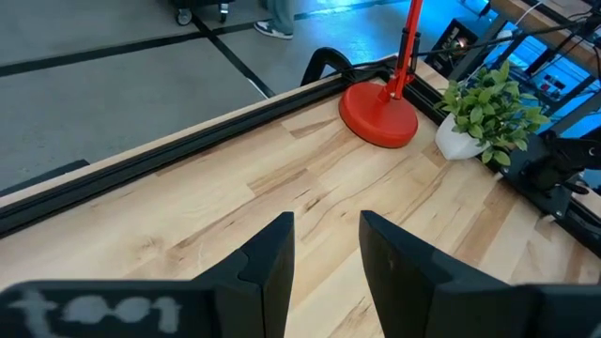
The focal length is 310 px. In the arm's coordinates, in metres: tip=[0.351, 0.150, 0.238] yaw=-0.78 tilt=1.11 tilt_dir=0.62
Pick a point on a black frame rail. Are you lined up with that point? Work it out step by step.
Black frame rail: pixel (188, 141)
Going straight down, the gripper lands: below the picture
Gap right in the picture ≈ -0.097 m
Gap up in the picture ≈ 0.236 m
Picture right, in the arm's axes = (cos(yaw), sin(yaw)) = (cos(-0.78), sin(-0.78)) = (0.711, -0.703)
Picture up, in the arm's axes = (-sin(yaw), cos(yaw)) = (0.703, 0.711)
Move = gap right · picture right + gap up · picture up = -0.097 · (0.711, -0.703) + 0.236 · (0.703, 0.711) = (0.097, 0.236) m
New position = tip + move = (0.351, 0.150) + (0.097, 0.236) = (0.448, 0.386) m
Length of the move = √(0.097² + 0.236²) = 0.255 m
Lined up (within 0.02 m)? 0.255 ≥ 0.02, so no
